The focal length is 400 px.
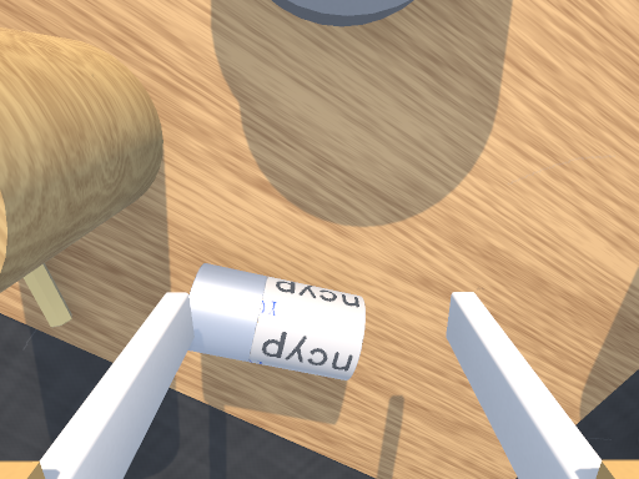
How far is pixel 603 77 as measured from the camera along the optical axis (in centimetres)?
11.0

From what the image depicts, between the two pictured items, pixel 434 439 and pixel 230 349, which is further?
pixel 434 439

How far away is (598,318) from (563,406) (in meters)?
0.040

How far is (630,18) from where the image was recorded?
10.4 centimetres

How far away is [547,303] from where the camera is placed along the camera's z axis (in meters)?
0.136

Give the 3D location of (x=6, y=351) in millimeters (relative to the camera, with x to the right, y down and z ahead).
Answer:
(-111, 40, 142)

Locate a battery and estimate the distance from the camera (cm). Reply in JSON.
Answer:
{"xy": [276, 322], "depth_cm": 10.9}

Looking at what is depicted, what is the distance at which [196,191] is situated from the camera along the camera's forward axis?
12.0 cm

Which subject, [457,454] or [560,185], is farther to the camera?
[457,454]

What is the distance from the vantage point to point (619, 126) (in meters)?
0.114

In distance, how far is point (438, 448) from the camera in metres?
0.161

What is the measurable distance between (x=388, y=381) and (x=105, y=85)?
128 millimetres

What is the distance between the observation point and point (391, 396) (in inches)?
5.92

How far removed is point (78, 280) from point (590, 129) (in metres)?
0.164

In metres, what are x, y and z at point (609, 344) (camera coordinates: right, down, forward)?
(0.104, 0.038, 0.143)

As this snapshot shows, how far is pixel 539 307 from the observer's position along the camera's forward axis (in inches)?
5.38

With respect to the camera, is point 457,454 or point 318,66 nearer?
point 318,66

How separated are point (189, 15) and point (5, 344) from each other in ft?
0.421
